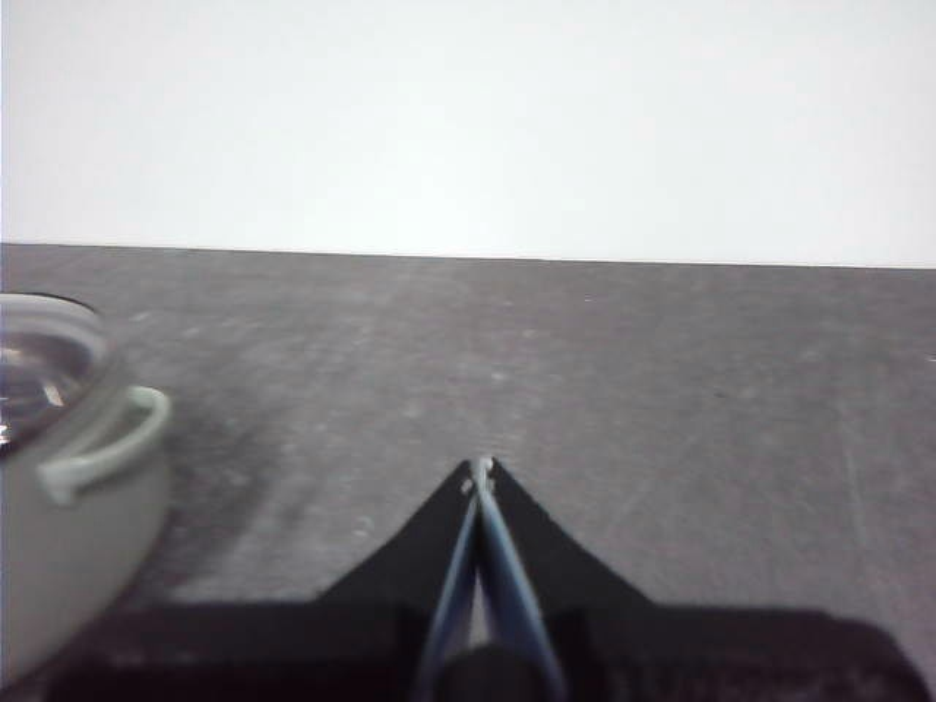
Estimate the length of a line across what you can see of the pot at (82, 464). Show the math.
True size ≈ 18.8 cm
Edge pixels: (85, 307), (85, 623)
Size in the image = 623 - 307 = 316 px
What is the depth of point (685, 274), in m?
0.758
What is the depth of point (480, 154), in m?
0.778
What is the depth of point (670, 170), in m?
0.746
